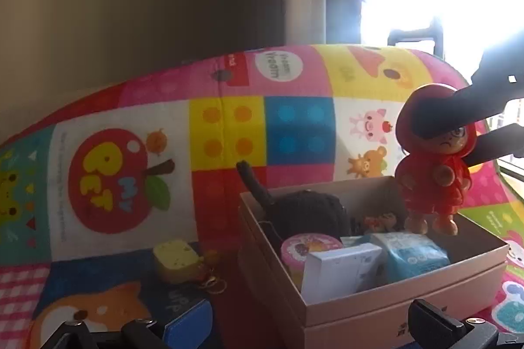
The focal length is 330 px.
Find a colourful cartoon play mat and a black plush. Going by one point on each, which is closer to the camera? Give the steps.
Colourful cartoon play mat: at (141, 179), depth ≈ 36.2 cm
Black plush: at (307, 211), depth ≈ 31.6 cm
Comparison: 31.6 < 36.2
Answer: black plush
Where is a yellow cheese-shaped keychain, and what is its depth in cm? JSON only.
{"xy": [179, 261], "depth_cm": 29.3}
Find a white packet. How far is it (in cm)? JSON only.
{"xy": [341, 271], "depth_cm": 26.0}
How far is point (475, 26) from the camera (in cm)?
193.8
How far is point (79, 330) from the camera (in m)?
0.078
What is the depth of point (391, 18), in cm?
239.3
